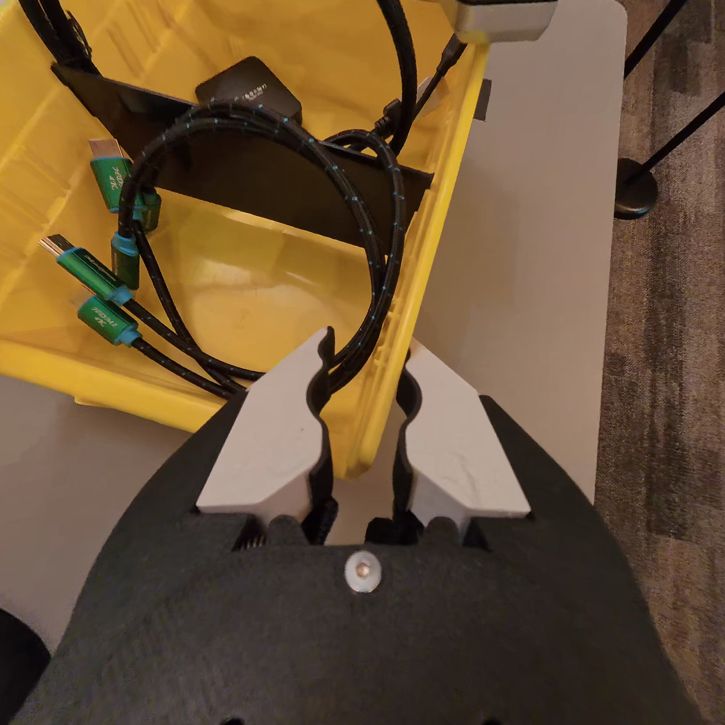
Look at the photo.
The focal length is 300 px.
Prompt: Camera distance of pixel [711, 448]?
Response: 912 millimetres

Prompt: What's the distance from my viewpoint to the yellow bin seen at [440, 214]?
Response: 120 millimetres

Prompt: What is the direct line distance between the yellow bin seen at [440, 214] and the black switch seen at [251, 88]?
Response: 223 millimetres

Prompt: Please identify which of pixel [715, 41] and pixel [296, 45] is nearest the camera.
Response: Pixel [296, 45]

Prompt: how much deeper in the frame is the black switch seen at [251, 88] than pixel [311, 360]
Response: 126 millimetres

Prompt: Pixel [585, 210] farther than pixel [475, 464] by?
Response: 174 millimetres

